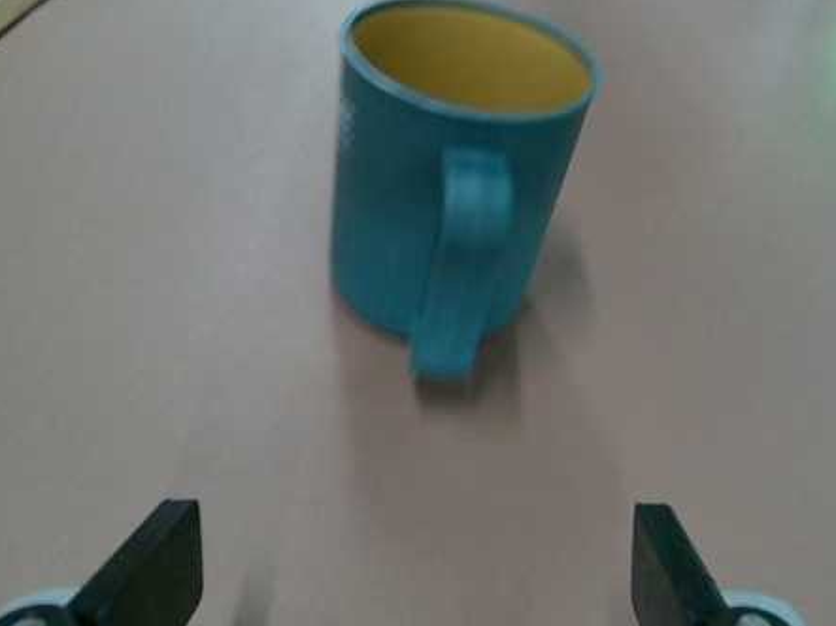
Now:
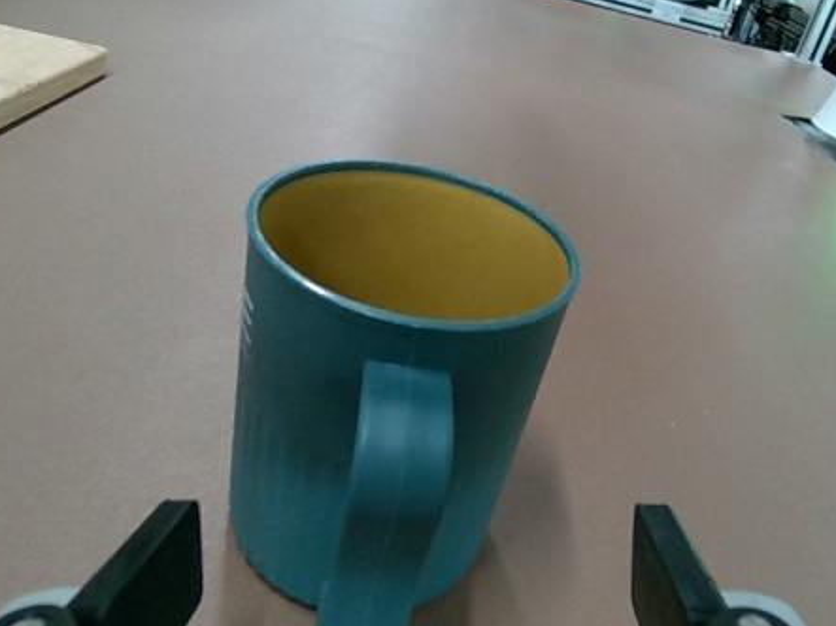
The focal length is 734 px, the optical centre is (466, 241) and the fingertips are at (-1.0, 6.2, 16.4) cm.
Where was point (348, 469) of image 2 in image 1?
[438, 220]
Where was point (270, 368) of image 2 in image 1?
[371, 156]
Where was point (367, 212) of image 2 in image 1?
[428, 38]
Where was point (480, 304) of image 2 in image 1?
[524, 102]
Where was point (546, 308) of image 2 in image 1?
[574, 105]
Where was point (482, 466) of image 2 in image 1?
[526, 229]
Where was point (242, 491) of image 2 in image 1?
[347, 252]
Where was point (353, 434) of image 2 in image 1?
[441, 195]
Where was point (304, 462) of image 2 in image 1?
[397, 227]
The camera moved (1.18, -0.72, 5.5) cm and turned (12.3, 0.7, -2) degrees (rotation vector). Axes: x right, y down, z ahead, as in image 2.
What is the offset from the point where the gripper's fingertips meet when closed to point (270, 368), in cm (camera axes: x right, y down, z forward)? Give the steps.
Match in image 1: (371, 156)
Lens distortion: small
Corrected for the turn = (371, 156) rotated by (-12.3, -0.7, 2) degrees = (362, 311)
Shift in x = 362 - 270 = 92 px
Pixels from centre = 362 - 466 = -104 px
Depth = (focal length × move right - pixels from centre × move ahead) / shift = (734 × 1.18 - (-104) × 5.5) / 92 = (866.12 - (-572)) / 92 = 1438.12 / 92 = 15.6 cm
Right of the camera = (x - centre x) × depth / focal length = (270 - 466) × 15.6 / 734 = -4.2 cm
Down from the camera = (y - centre y) × depth / focal length = (368 - 241) × 15.6 / 734 = 2.7 cm
From the fingertips = (right, down, depth) - fingertips = (-4.2, 2.7, 15.6) - (-1.0, 6.2, 16.4) = (-3.2, -3.5, -0.8) cm
Would the fingertips close on that exact spot? no
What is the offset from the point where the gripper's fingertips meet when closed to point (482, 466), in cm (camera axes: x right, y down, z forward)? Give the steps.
Match in image 1: (526, 229)
Lens distortion: small
Corrected for the turn = (526, 229) rotated by (-12.3, -0.7, 2) degrees = (516, 390)
Shift in y = 390 - 466 = -76 px
Pixels from centre = 390 - 241 = 149 px
Depth = (focal length × move down - pixels from centre × move ahead) / shift = (734 × (-0.72) - 149 × 5.5) / (-76) = (-528.48 - 819.5) / (-76) = -1347.98 / (-76) = 17.7 cm
Right of the camera = (x - centre x) × depth / focal length = (482 - 466) × 17.7 / 734 = 0.4 cm
Down from the camera = (y - centre y) × depth / focal length = (466 - 241) × 17.7 / 734 = 5.4 cm
From the fingertips = (right, down, depth) - fingertips = (0.4, 5.4, 17.7) - (-1.0, 6.2, 16.4) = (1.4, -0.8, 1.3) cm
Would the fingertips close on that exact spot? maybe
